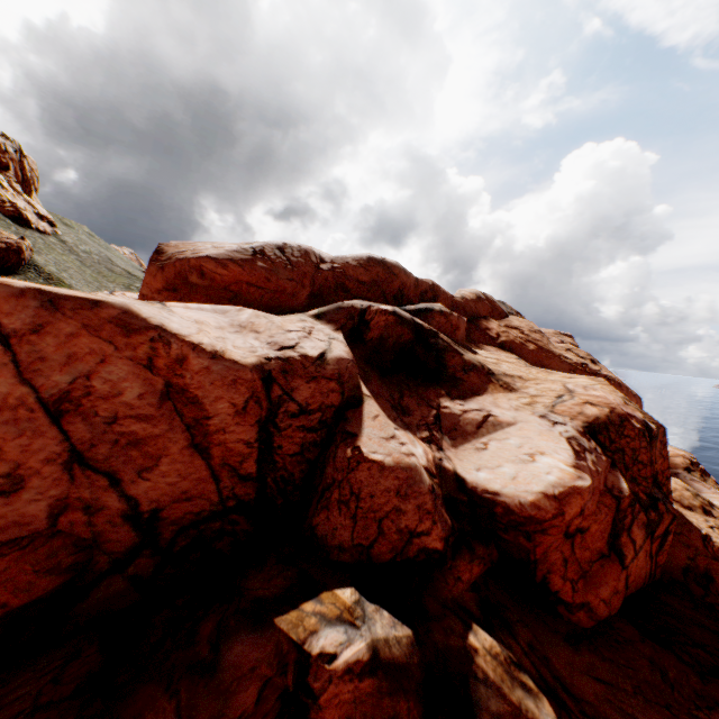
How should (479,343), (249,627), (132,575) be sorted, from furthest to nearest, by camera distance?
(479,343) → (132,575) → (249,627)

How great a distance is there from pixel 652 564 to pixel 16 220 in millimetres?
84674

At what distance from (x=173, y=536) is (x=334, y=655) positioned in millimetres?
7862

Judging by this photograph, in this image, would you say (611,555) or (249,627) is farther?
(611,555)

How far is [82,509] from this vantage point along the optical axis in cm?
1209

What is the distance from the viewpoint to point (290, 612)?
34.1ft

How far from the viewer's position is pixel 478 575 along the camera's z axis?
13477 mm

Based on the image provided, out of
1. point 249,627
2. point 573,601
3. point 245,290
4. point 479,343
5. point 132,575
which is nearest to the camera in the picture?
point 249,627

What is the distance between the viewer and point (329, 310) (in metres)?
21.9

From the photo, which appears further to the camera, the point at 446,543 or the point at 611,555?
the point at 611,555

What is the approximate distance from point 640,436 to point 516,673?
13121mm

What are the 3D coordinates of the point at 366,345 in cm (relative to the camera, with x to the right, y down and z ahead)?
(42, -81, 2070)

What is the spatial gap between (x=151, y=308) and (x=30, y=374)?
439 cm

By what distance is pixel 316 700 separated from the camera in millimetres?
9109

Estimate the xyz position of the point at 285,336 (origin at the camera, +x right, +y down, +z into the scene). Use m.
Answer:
(-3.61, -1.13, 17.62)

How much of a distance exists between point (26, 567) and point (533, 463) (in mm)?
17562

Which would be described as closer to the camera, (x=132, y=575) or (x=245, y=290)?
(x=132, y=575)

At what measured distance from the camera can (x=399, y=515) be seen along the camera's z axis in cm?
1296

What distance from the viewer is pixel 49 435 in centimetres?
1162

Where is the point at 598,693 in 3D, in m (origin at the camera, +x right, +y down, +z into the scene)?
(7.52, 10.53, 11.33)

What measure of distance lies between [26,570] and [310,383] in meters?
10.7

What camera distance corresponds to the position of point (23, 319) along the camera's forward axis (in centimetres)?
1169

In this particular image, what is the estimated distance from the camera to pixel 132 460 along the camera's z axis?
12.9 metres
